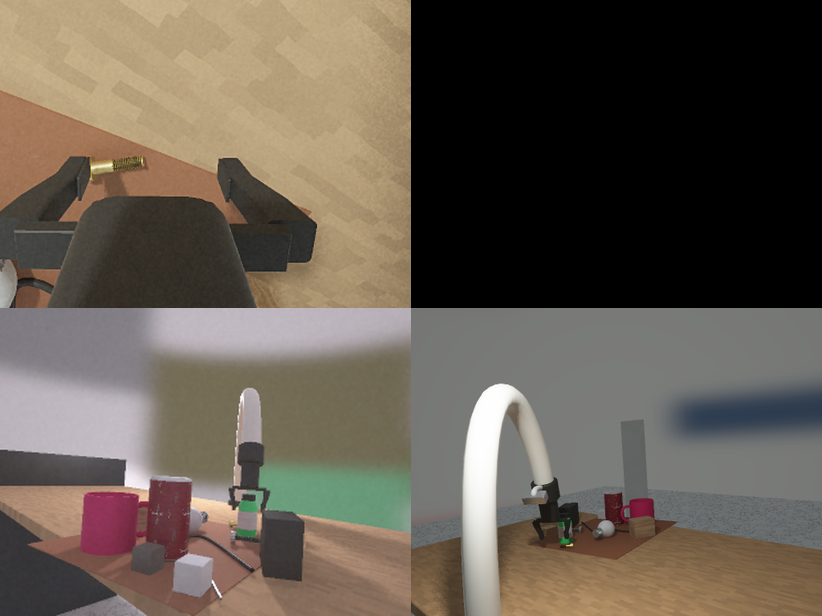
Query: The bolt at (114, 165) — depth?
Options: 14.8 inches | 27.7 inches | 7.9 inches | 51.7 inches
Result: 7.9 inches
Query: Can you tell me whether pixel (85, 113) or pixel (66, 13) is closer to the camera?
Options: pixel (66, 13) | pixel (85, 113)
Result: pixel (66, 13)
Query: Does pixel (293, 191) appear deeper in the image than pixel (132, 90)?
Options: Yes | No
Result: Yes
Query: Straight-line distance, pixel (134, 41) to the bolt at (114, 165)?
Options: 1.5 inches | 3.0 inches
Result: 3.0 inches
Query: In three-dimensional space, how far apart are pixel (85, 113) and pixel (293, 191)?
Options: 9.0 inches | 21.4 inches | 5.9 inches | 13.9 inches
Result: 5.9 inches
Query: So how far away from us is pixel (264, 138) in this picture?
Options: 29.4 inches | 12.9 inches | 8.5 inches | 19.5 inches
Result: 8.5 inches
